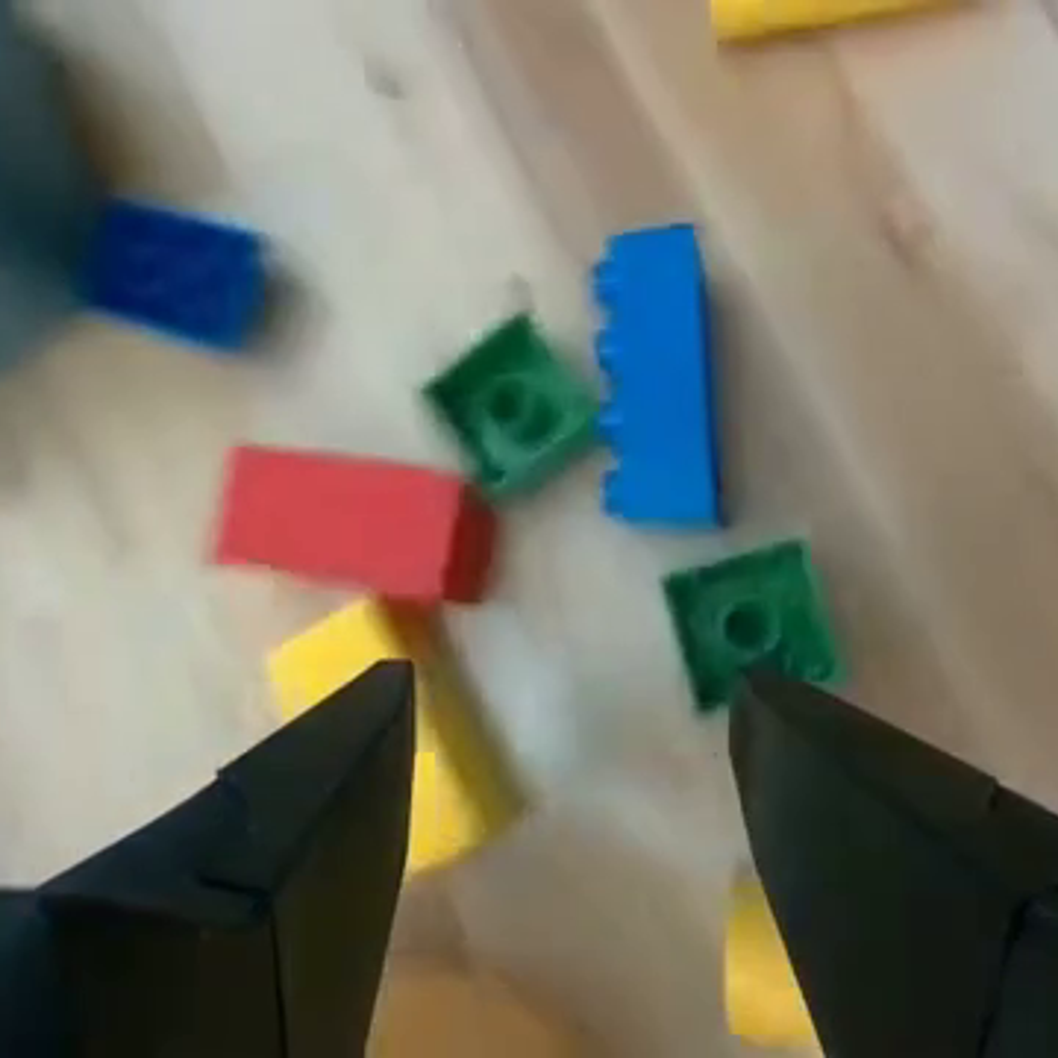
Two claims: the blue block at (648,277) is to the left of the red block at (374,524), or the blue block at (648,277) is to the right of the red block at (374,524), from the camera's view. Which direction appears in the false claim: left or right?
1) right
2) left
2) left
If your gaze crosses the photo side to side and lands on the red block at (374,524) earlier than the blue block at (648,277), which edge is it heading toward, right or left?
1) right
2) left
1) right
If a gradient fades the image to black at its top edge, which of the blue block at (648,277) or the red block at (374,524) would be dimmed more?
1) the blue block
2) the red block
1) the blue block
